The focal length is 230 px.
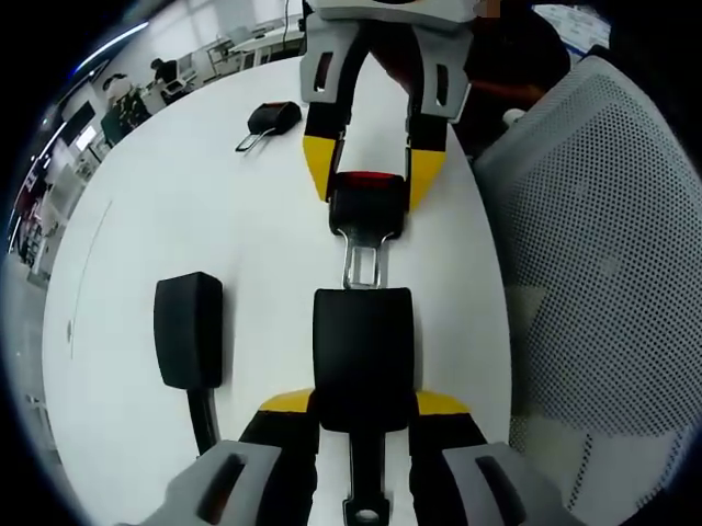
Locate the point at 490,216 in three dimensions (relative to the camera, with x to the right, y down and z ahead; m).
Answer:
(0.114, -0.058, 0.178)

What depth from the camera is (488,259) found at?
0.149m

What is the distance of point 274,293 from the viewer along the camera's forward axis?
0.475ft

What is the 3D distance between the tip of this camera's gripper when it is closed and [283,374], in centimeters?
5.3

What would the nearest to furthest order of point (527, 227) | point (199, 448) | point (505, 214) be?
point (199, 448) < point (527, 227) < point (505, 214)

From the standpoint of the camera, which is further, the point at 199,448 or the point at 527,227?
the point at 527,227

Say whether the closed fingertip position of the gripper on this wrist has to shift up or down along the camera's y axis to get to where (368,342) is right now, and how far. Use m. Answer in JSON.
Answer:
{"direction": "up", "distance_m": 0.030}

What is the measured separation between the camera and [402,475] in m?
0.103

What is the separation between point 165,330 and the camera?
0.107 m

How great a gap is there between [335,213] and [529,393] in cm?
19.3

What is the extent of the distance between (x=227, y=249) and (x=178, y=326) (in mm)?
73

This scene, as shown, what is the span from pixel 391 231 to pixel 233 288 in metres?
0.116

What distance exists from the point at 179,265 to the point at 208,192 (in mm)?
80

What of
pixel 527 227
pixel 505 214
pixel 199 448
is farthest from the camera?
pixel 505 214

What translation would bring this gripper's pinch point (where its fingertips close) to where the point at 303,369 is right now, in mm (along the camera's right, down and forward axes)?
(-39, -6, 12)

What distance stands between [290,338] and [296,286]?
1.31 inches

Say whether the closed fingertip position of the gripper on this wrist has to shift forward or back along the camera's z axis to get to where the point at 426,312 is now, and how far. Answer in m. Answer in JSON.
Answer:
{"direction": "forward", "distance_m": 0.022}

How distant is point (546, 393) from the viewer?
0.113 meters

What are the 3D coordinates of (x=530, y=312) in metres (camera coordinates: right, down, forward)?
(0.124, 0.023, 0.139)

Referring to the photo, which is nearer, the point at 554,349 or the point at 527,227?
the point at 554,349

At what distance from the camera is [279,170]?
18.5 centimetres

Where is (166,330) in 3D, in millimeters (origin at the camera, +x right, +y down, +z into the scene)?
(-126, 31, 107)

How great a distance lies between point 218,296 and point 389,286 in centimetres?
11.5

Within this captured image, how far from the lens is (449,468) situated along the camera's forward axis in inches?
1.80

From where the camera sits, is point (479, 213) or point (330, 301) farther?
point (479, 213)

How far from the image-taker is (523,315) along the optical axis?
0.145 meters

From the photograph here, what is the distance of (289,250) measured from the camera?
0.155 meters
